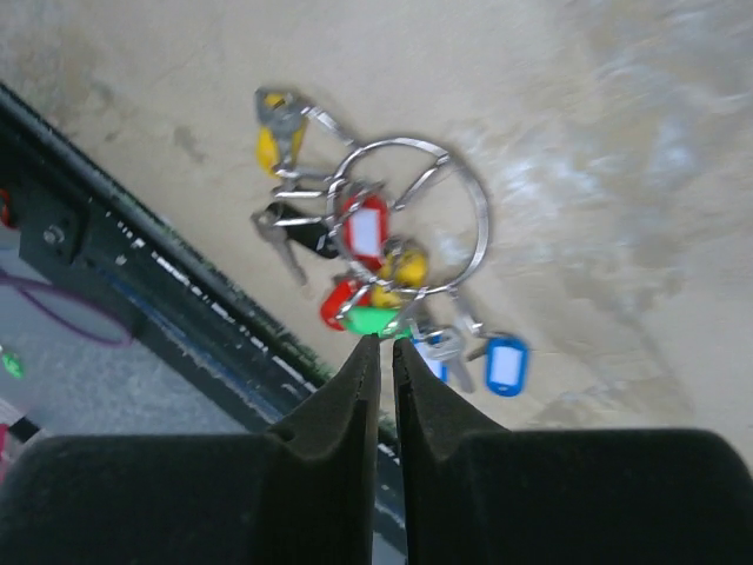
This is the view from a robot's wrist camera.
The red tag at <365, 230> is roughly 2.4 cm across.
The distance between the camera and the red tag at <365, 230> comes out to 24.3 cm.
